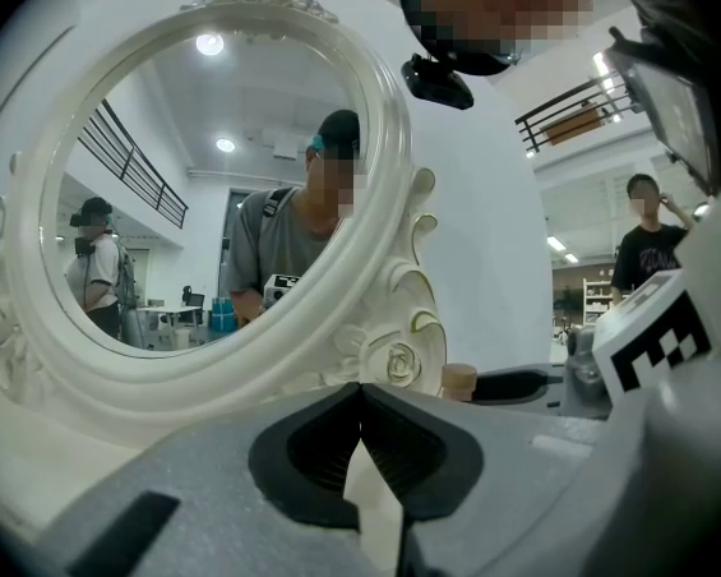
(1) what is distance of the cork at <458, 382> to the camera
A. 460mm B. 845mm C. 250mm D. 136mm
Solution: D
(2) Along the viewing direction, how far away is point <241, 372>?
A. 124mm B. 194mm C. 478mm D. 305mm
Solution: A
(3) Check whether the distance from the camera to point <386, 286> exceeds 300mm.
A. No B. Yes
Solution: A
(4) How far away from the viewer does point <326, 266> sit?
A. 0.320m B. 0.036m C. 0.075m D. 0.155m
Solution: D
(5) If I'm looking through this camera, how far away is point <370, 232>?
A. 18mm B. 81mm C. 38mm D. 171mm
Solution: D
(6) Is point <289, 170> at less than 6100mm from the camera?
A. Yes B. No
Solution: A
